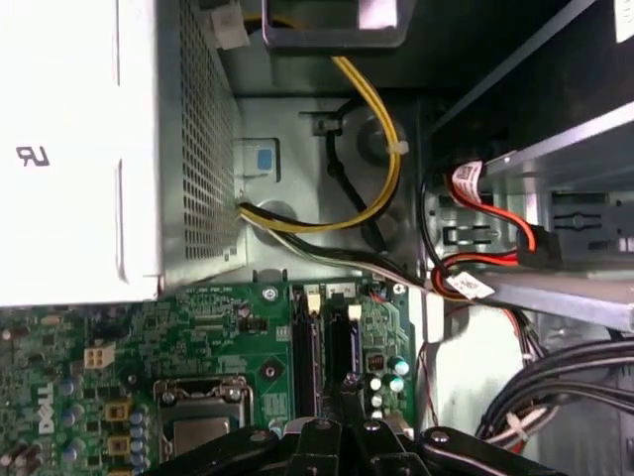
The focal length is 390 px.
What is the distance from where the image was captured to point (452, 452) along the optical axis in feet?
0.300

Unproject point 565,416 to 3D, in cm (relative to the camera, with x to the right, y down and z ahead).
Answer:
(16.0, 11.1, 24.9)

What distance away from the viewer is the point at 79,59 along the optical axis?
77 mm

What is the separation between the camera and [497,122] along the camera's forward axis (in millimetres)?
157

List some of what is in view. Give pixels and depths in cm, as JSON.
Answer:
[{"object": "grey power supply", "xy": [110, 149], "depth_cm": 7.7}]

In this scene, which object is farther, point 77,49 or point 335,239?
point 335,239

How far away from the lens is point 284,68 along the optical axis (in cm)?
19.3

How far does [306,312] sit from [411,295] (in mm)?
64

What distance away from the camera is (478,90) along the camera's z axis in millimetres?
170

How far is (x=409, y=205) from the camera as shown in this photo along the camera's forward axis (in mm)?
236

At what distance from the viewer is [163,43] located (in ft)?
0.273

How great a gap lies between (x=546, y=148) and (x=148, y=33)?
0.400ft

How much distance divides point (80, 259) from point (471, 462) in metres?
0.094

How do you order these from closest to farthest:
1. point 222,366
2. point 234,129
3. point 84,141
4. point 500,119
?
point 84,141, point 500,119, point 234,129, point 222,366

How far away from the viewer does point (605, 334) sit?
0.563 feet

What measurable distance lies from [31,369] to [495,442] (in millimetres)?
239

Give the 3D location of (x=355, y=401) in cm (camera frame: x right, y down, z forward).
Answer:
(1.3, 5.3, 13.1)

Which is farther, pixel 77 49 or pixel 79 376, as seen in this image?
pixel 79 376
